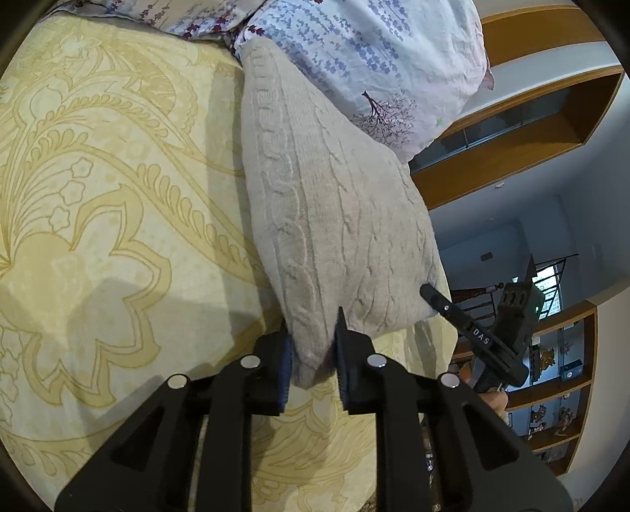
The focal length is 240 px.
- At what distance from the camera does the spot at (301, 357) appear in cm?
- 10.1 centimetres
- How far is the spot at (308, 173) from me, looking through this camera in cm?
- 11.1 centimetres
- How much distance separates the camera from the spot at (154, 273) in cm?
- 8.4 centimetres
- Please report the distance between the lens and the spot at (486, 268). Give it in cm.
- 368.5 centimetres
- the depth at the spot at (201, 212) in cm?
- 11.0 centimetres
- Of the two, the spot at (258, 190) and the spot at (177, 254), which is closest to the camera?
- the spot at (177, 254)
- Judging from the image, how far is the spot at (201, 212) from the spot at (301, 357) in cm?
- 8.4 centimetres
